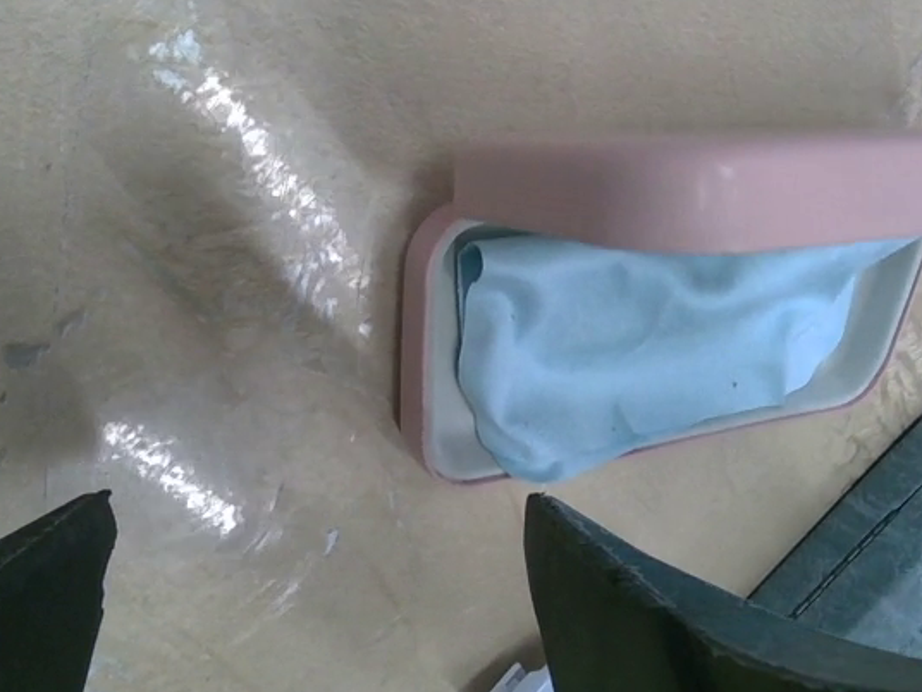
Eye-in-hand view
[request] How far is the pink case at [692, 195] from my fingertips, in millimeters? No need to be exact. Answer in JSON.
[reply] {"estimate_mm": 89}
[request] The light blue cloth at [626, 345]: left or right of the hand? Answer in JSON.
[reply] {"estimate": "right"}
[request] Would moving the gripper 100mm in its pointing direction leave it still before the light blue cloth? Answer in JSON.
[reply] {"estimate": false}
